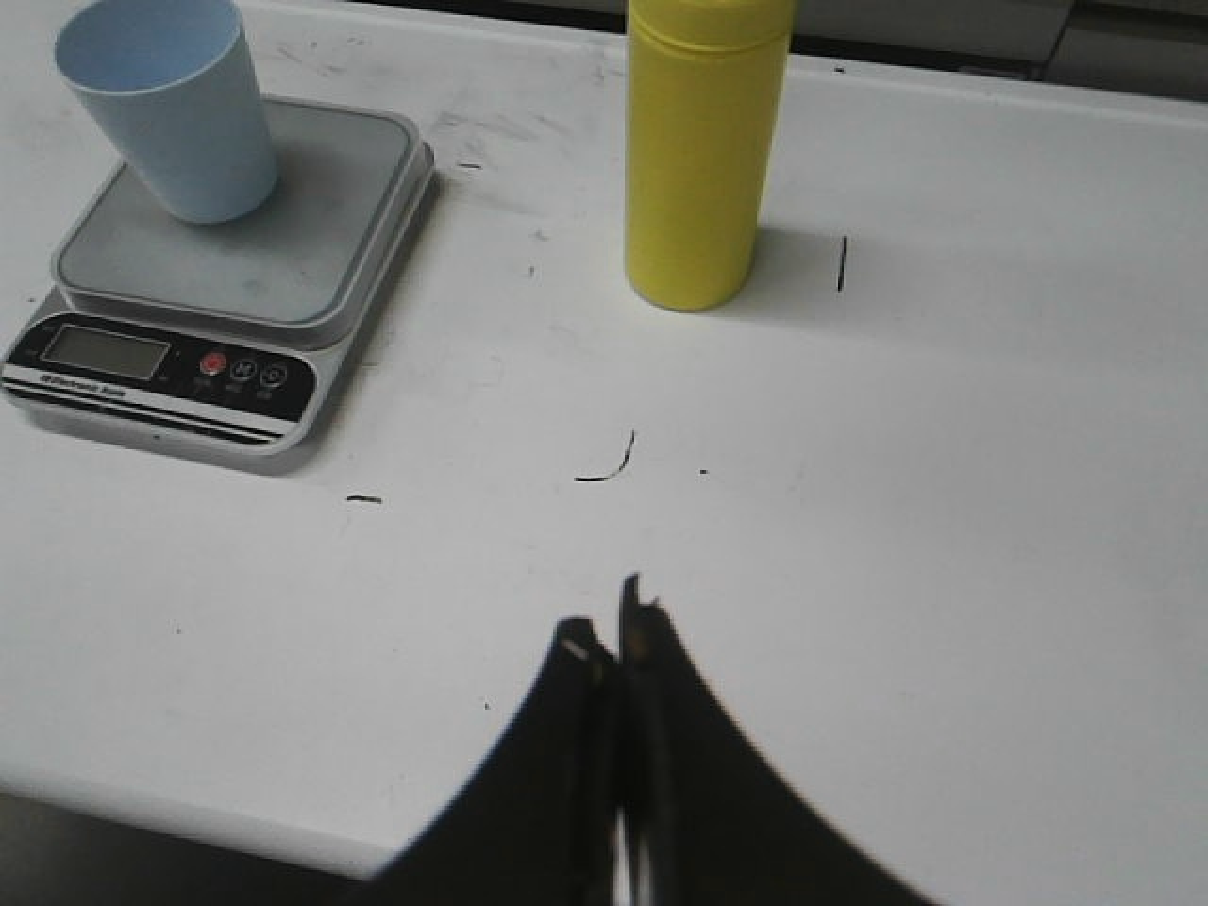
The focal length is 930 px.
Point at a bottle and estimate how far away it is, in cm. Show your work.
Position in the image: (703, 153)
Edges: (625, 155), (769, 157)
Span in pixels = √((769 - 625)² + (157 - 155)²) = 144 px
Physical span ≈ 6.2 cm
Distance = focal length · physical span / span in pixels = 930 · 6.2 / 144 = 40.0 cm
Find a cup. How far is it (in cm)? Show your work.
Position in the image: (168, 106)
Edges: (100, 127), (257, 85)
Span in pixels = √((257 - 100)² + (127 - 85)²) = 163 px
Physical span ≈ 6.5 cm
Distance = focal length · physical span / span in pixels = 930 · 6.5 / 163 = 37.1 cm
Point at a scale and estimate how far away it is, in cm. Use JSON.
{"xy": [218, 285], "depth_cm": 42.2}
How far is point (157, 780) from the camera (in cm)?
34.0
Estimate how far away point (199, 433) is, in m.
0.400
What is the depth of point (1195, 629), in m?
0.367
